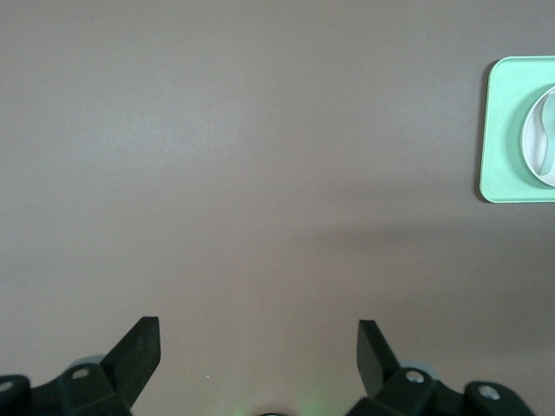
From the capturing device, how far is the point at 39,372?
2.249 ft

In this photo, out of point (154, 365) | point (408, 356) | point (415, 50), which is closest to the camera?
point (154, 365)

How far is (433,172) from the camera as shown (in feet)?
2.097

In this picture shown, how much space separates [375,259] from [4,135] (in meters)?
0.738

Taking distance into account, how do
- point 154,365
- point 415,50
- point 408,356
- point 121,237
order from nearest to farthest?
1. point 154,365
2. point 415,50
3. point 121,237
4. point 408,356

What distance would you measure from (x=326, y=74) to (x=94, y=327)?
2.199 feet

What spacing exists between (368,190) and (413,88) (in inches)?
7.96

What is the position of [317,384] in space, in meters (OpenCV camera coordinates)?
(0.079, 0.361, 0.699)

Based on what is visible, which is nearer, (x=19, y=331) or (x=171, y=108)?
(x=171, y=108)

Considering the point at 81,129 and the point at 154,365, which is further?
the point at 81,129

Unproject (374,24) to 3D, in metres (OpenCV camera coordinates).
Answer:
(0.169, -0.336, 0.599)

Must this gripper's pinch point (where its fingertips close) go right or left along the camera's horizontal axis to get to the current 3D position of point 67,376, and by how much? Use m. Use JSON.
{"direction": "left", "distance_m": 0.056}

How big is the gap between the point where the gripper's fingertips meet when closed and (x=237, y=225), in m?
0.490

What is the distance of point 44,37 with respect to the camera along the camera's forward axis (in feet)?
1.946

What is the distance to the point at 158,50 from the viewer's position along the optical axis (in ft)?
1.966

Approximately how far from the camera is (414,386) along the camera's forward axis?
10.0 centimetres

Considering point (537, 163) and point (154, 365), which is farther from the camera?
point (537, 163)

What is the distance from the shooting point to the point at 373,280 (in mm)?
668

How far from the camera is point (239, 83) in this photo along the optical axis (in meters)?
0.610

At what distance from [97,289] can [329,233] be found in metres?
0.473

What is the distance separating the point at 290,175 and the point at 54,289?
52.0cm

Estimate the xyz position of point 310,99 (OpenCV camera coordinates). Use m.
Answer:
(0.055, -0.207, 0.616)

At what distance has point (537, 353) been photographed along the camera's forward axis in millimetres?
696

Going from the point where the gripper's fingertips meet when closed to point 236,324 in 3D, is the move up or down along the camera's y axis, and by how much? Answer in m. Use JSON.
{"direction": "down", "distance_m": 0.166}

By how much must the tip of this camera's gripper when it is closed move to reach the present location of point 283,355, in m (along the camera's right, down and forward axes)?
(0.016, 0.234, 0.524)

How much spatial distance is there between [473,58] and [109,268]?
79.5 cm

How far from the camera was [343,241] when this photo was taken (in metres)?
0.656
